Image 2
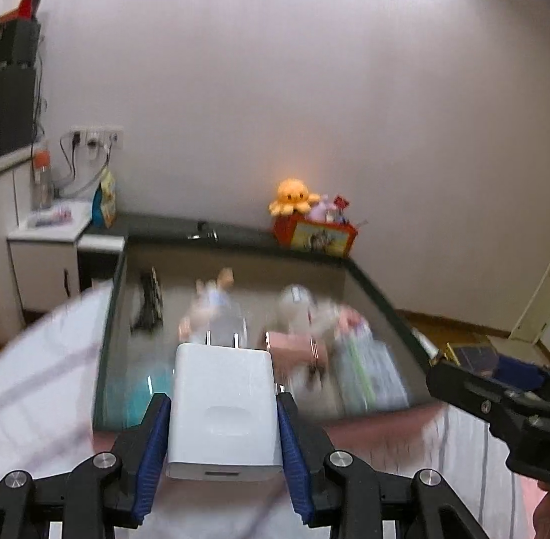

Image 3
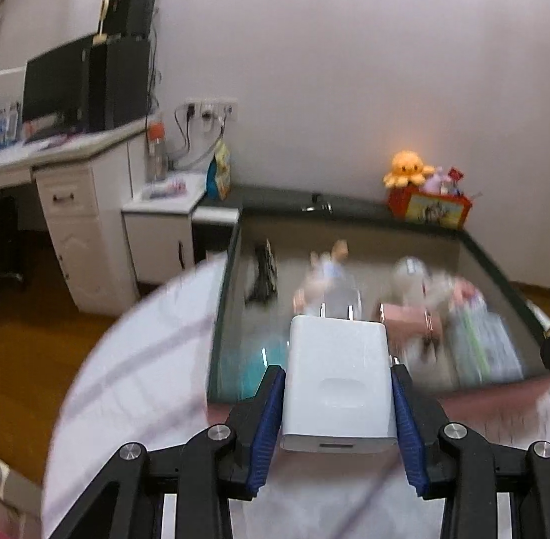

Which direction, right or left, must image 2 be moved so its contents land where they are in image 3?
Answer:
right
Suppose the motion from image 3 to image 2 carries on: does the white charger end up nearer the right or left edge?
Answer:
left
